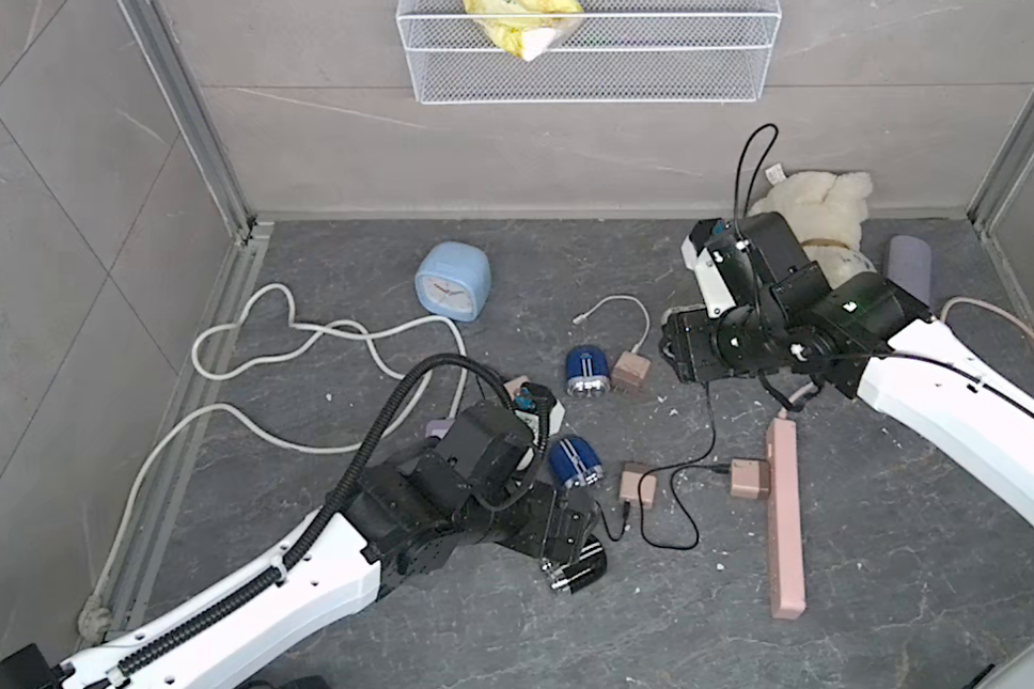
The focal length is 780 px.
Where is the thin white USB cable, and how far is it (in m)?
(581, 317), 1.092 m
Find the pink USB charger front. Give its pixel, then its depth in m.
(630, 369), 1.025 m
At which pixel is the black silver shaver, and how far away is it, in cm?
(592, 561), 85.8 cm
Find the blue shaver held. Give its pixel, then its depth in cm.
(589, 371), 101.3 cm
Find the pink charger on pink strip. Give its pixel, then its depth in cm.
(750, 479), 92.7 cm
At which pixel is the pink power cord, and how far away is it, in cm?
(956, 299), 109.6 cm
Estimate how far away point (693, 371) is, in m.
0.703
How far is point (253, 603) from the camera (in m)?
0.480
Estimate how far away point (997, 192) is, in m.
1.210
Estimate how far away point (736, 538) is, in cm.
90.9
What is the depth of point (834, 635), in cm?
83.8
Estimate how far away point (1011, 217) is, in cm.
123.7
